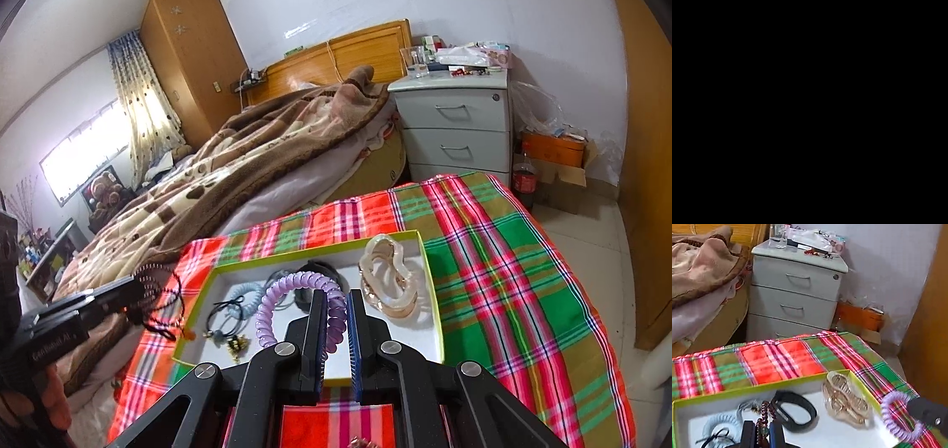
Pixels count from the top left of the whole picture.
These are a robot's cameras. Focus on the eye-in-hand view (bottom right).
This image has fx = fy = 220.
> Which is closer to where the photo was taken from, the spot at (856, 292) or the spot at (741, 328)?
The spot at (741, 328), it seems.
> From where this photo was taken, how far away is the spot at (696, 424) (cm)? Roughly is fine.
It's about 24 cm away.
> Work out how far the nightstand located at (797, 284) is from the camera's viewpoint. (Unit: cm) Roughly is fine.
Around 94 cm.
